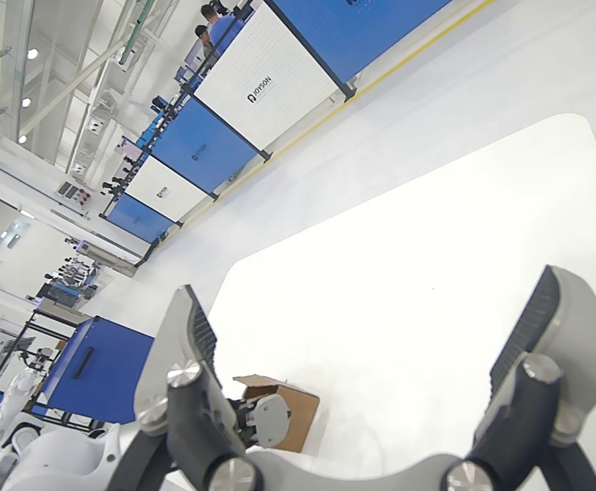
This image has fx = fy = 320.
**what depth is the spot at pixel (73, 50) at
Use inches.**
208.2 inches

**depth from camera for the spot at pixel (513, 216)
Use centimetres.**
39.9 centimetres

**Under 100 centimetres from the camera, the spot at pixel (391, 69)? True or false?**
False

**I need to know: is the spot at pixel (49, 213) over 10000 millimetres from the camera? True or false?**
False

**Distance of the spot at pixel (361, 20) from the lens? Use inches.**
113.4 inches

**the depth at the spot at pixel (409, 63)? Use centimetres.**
281.1 centimetres

